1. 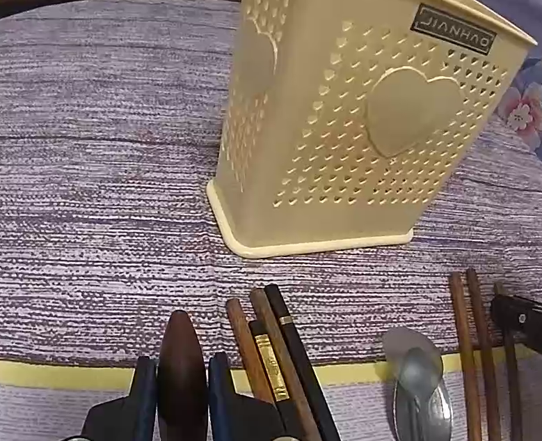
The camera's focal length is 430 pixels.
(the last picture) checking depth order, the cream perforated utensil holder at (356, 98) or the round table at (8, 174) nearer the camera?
cream perforated utensil holder
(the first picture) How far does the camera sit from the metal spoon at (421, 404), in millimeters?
178
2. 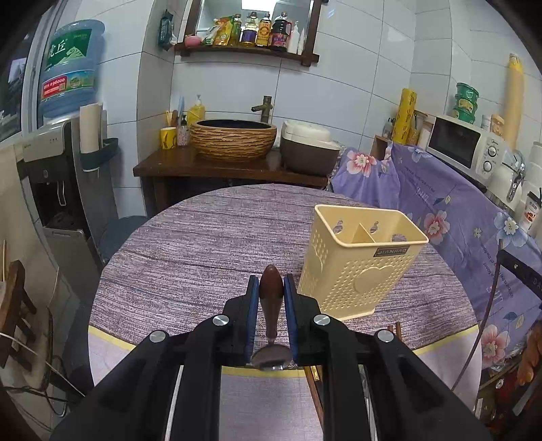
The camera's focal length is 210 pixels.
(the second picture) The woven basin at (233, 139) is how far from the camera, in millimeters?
718
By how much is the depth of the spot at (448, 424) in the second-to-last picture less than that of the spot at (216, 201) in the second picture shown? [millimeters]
339
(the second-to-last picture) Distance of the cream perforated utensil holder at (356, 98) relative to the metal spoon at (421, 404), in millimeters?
139
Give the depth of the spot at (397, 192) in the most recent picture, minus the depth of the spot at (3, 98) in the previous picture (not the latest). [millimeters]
634
